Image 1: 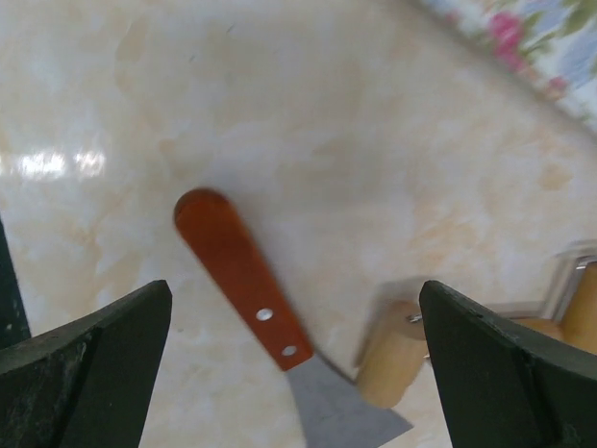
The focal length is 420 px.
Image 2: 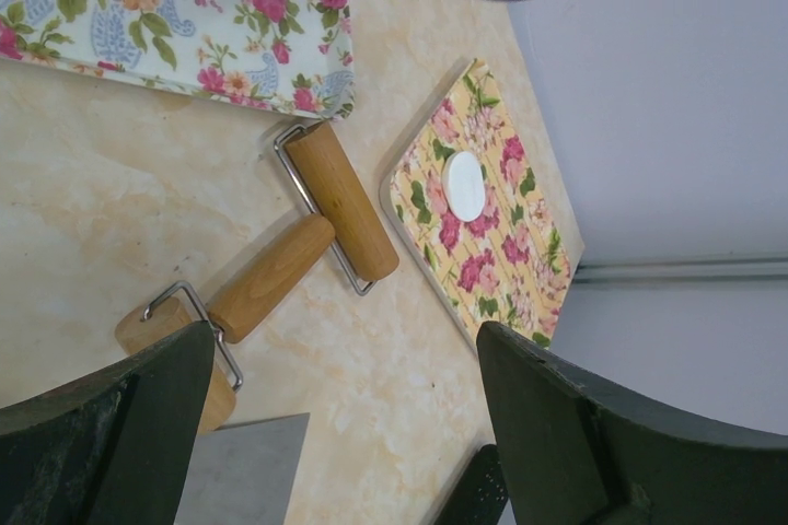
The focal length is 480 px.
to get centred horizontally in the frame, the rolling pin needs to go right.
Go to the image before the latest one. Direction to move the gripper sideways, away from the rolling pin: left.
